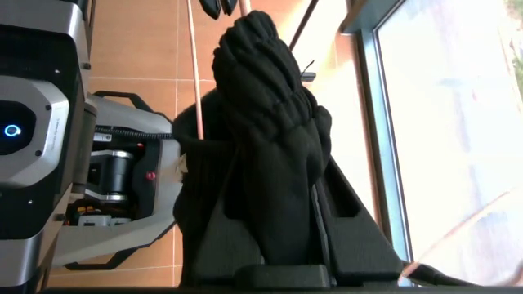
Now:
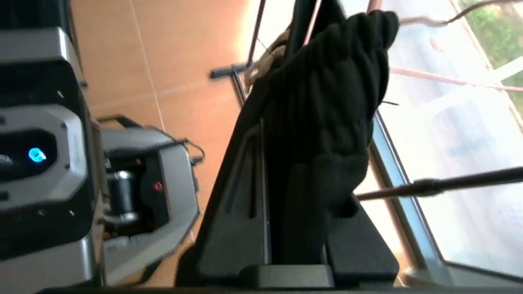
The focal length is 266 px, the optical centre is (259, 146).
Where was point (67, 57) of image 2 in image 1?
[74, 35]
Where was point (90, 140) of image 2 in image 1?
[75, 128]
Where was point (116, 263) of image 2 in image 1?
[90, 241]
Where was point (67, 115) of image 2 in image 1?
[56, 97]
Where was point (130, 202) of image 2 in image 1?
[121, 183]
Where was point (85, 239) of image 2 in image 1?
[32, 239]
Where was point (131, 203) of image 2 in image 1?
[122, 185]
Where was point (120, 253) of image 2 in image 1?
[97, 232]
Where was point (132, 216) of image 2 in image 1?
[119, 198]
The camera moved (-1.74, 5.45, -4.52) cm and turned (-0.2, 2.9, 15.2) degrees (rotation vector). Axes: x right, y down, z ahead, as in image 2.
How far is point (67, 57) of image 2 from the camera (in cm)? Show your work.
Same point in image 1: (74, 35)
Lens distortion: small
Corrected for the turn = (74, 35) rotated by (0.2, -2.9, -15.2) degrees = (29, 86)
Disparity in x = 29 - 67 = -38 px
Pixels from centre = 29 - 259 = -230 px
Depth = (focal length * move right - pixels from centre * move ahead) / disparity = (266 * (-1.74) - (-230) * (-4.52)) / (-38) = (-462.84 - 1039.6) / (-38) = -1502.44 / (-38) = 39.5 cm
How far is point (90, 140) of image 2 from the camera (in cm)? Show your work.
Same point in image 1: (75, 128)
Lens distortion: small
Corrected for the turn = (75, 128) rotated by (0.2, -2.9, -15.2) degrees = (56, 179)
Disparity in y = 179 - 140 = 39 px
Pixels from centre = 179 - 146 = 33 px
Depth = (focal length * move down - pixels from centre * move ahead) / disparity = (266 * 5.45 - 33 * (-4.52)) / 39 = (1449.7 - (-149.16)) / 39 = 1598.86 / 39 = 41.0 cm
